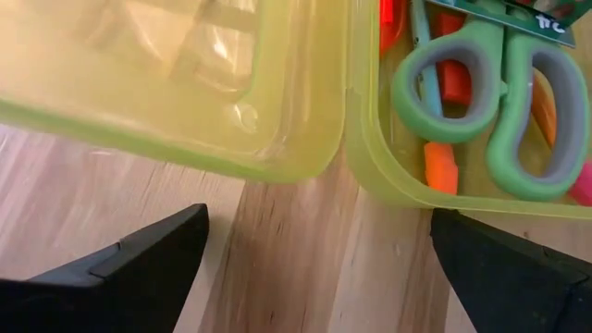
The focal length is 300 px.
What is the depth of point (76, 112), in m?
0.114
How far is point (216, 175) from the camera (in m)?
0.117
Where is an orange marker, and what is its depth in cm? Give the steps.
Pixel: (443, 161)
Endpoints: (425, 168), (458, 168)
Apparent size = 458 − 425 = 33 px
Actual size ≈ 1.2 cm
Distance from the camera = focal length × actual size ÷ apparent size = 300 × 1.2 ÷ 33 = 10.9 cm
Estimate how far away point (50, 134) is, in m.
0.113
